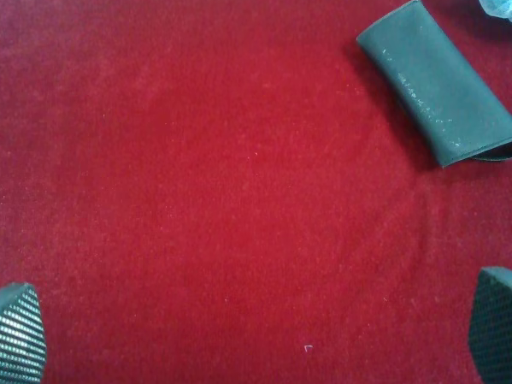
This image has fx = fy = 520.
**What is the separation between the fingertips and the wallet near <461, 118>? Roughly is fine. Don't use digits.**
Three hundred fifty-eight millimetres

